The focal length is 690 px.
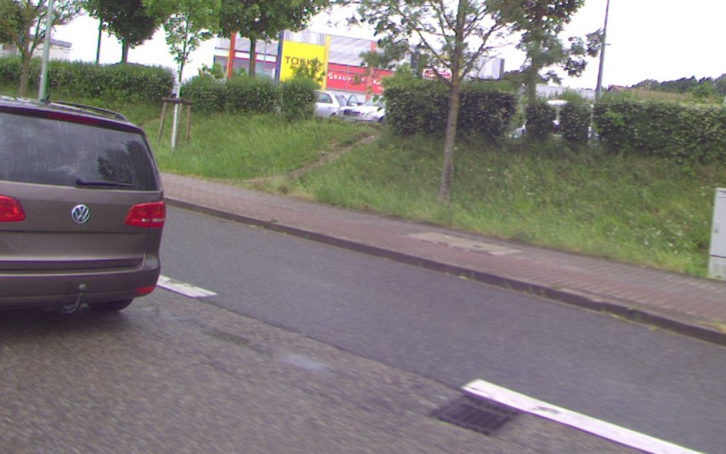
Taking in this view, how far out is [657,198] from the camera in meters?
13.5

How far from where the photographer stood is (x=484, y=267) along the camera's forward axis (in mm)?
8907

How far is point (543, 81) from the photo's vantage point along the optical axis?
1394 cm

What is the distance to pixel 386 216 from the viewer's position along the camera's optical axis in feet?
44.7

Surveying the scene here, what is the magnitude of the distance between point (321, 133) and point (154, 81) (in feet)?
26.9

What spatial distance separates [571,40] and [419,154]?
527 cm

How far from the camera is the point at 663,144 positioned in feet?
47.6

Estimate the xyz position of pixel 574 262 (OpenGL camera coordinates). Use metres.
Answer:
(3.15, -0.53, -9.97)

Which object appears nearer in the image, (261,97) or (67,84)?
(261,97)

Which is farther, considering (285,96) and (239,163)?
(285,96)

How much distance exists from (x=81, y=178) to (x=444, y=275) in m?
4.67

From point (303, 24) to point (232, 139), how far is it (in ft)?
20.0

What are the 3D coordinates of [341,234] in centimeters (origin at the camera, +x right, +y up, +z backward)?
(-30, -10, -1071)

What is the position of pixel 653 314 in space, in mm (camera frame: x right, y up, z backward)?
(3081, -905, -7017)

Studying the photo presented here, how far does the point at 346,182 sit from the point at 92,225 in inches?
490

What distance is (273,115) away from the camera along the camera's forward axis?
22372mm

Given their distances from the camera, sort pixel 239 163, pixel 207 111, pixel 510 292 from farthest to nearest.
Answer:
pixel 207 111, pixel 239 163, pixel 510 292

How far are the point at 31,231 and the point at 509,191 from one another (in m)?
11.9

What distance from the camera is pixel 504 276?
8463mm

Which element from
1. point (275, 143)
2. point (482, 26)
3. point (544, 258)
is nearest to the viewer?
point (544, 258)

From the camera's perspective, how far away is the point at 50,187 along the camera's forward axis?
433 cm

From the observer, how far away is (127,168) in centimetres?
567

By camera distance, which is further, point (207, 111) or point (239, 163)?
point (207, 111)
